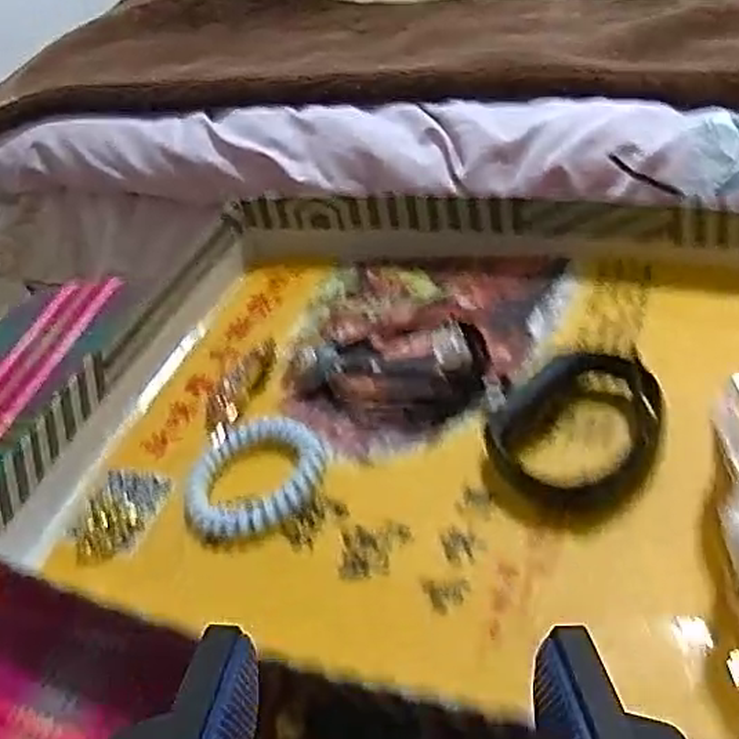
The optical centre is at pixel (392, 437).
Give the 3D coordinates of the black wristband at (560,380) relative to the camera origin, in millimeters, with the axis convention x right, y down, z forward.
[60, -20, 294]

